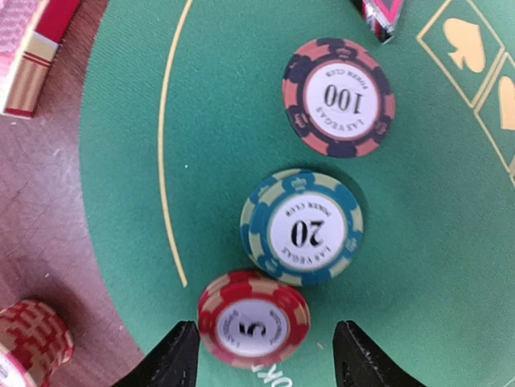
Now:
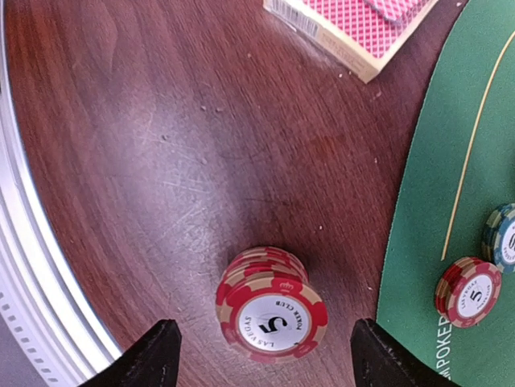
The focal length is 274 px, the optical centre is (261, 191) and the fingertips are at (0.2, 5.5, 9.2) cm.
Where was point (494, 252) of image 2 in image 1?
[261, 262]
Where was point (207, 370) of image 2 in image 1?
out of view
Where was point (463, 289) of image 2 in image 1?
[217, 324]
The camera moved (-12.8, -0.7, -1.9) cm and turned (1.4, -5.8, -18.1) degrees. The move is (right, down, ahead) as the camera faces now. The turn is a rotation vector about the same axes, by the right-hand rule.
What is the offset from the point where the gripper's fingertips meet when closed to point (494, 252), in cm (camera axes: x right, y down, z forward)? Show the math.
In image 1: (261, 262)
Lens distortion: too large to triangulate
Depth by eye ≈ 11.1 cm
Right of the camera ≈ 13.0 cm
Down from the camera ≈ 3.4 cm
Offset = (right, down, depth) - fingertips = (13.0, 3.4, 11.1) - (0.2, 5.5, 9.2) = (12.8, -2.1, 1.9) cm
Would the fingertips close on that exact spot? no
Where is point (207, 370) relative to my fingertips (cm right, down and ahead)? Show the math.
In image 1: out of view, so can't triangulate
Depth by eye ≈ 14.1 cm
Right of the camera ≈ -3.3 cm
Down from the camera ≈ 11.0 cm
Offset = (right, down, depth) - fingertips = (-3.3, 11.0, 14.1) - (0.2, 5.5, 9.2) = (-3.5, 5.5, 4.9) cm
Would the fingertips close on that exact spot? no
